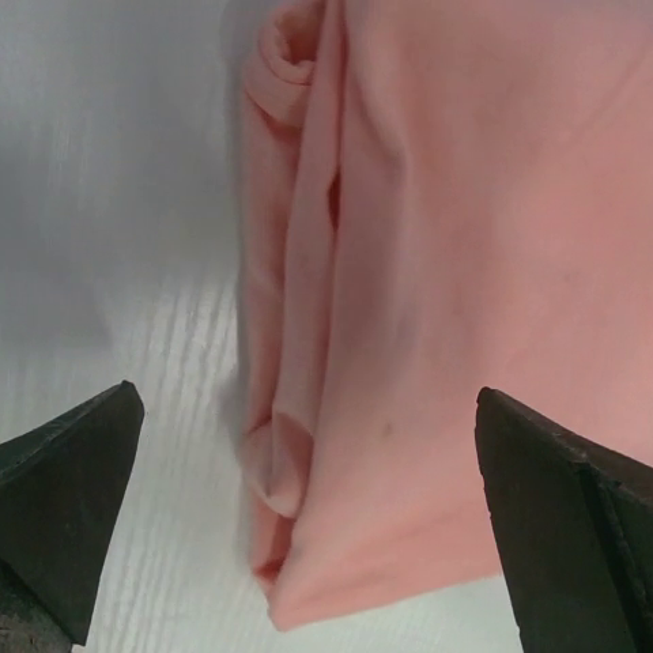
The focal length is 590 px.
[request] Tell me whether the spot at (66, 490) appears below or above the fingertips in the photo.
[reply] In the photo, the spot at (66, 490) is below the fingertips.
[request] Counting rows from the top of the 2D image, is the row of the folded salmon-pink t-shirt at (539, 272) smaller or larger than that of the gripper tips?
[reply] The row number is smaller for the folded salmon-pink t-shirt at (539, 272).
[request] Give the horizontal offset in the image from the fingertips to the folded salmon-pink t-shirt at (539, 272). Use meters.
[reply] 0.077 m to the right to line up with the folded salmon-pink t-shirt at (539, 272).
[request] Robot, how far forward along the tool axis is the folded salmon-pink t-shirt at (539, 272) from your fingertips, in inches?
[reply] It's 2.3 in.
